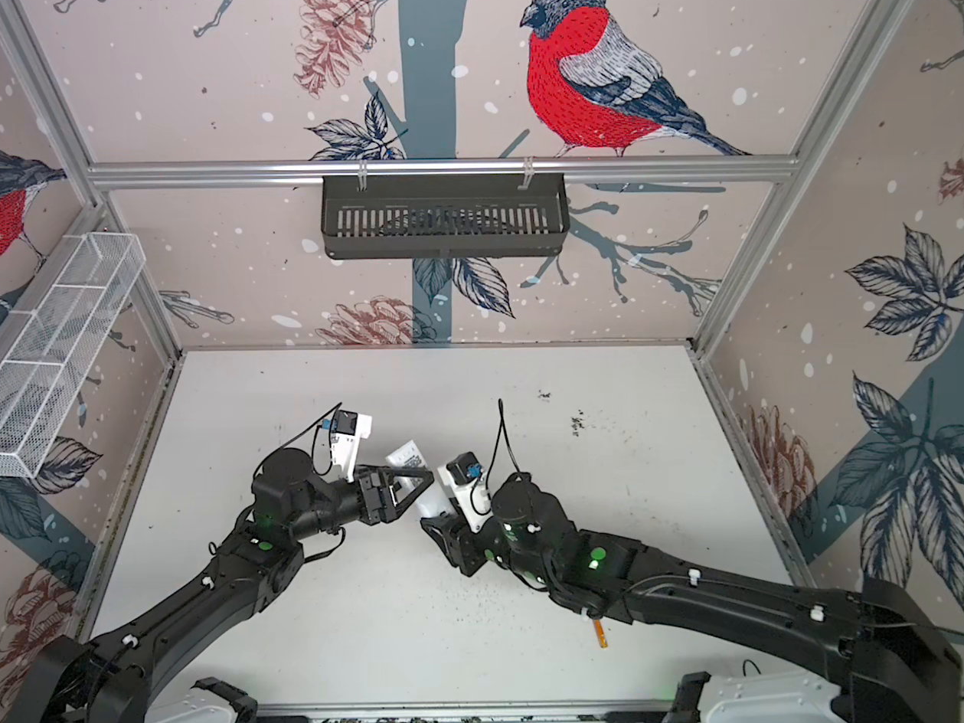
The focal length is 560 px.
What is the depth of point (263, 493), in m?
0.617
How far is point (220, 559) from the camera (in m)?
0.599
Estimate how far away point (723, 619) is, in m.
0.495
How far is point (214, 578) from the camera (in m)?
0.565
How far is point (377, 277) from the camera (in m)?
1.177
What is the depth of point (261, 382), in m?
1.217
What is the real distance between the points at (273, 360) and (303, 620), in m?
0.588
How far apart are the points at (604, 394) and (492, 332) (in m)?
0.282
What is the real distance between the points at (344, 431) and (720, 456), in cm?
76.0
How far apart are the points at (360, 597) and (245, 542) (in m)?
0.318
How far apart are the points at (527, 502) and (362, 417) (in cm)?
25.0
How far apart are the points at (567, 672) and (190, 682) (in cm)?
51.9
